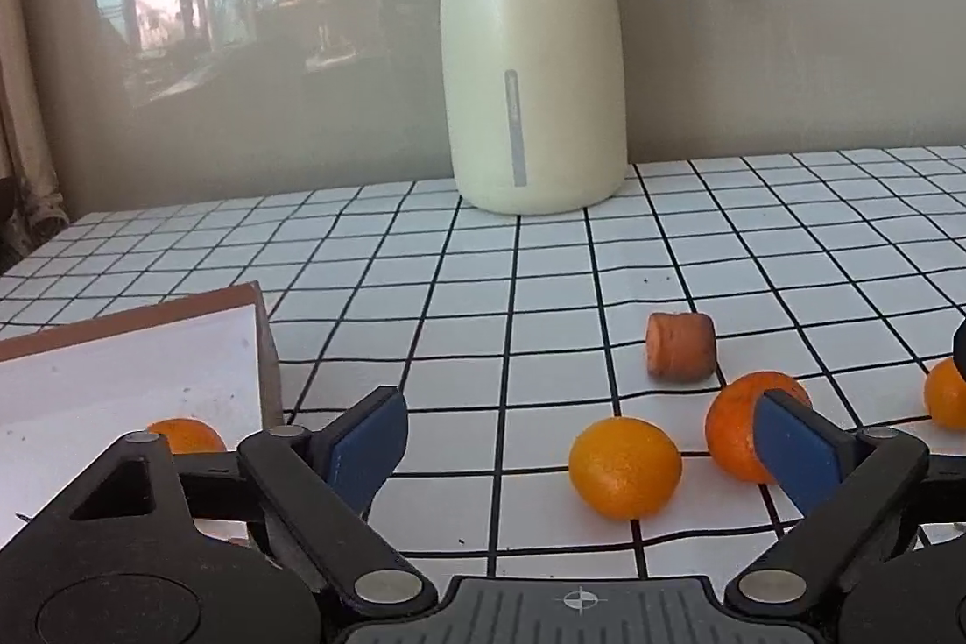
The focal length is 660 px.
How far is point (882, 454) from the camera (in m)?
0.088
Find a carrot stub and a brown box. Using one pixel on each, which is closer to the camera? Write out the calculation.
Carrot stub: at (680, 347), depth ≈ 26.0 cm
Brown box: at (258, 336), depth ≈ 23.3 cm
Compare the depths: 23.3 < 26.0
Answer: brown box
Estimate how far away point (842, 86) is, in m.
0.566
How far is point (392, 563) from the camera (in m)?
0.065
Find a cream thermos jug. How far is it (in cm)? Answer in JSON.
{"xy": [534, 30], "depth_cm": 41.1}
